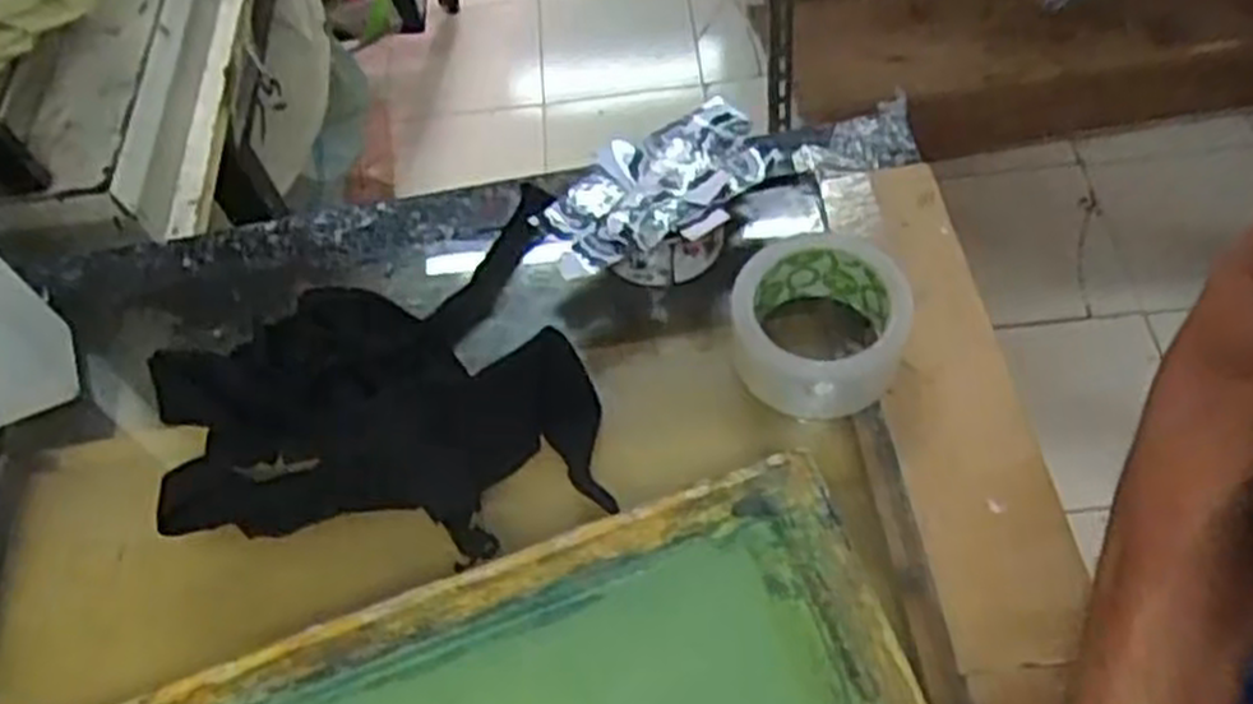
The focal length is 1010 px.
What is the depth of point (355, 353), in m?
0.580
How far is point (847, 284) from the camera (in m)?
0.569
